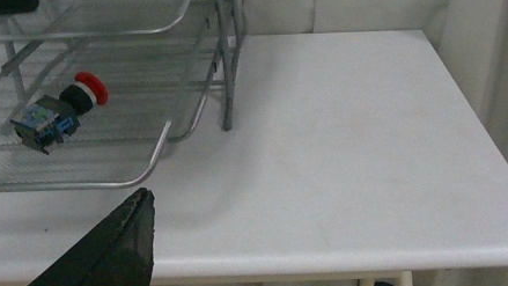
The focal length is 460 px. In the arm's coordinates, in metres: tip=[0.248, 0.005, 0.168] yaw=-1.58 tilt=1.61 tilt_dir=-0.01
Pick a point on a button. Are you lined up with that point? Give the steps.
Button: at (56, 114)
Going straight down, the gripper lands: below the image
Error right in the image ≈ -0.213 m
Error up in the image ≈ 0.261 m
Image right, in the arm's axes = (cos(yaw), sin(yaw)) = (cos(-1.58), sin(-1.58)) = (-0.009, -1.000)
Image up, in the arm's axes = (-sin(yaw), cos(yaw)) = (1.000, -0.009)
Move = error right × image right + error up × image up = -0.213 × (-0.009, -1.000) + 0.261 × (1.000, -0.009) = (0.263, 0.211) m
Goal = tip + move = (0.248, 0.005) + (0.263, 0.211) = (0.511, 0.216) m
Length of the move = √(0.263² + 0.211²) = 0.337 m
Lined up (within 0.02 m)? 0.337 ≥ 0.02, so no
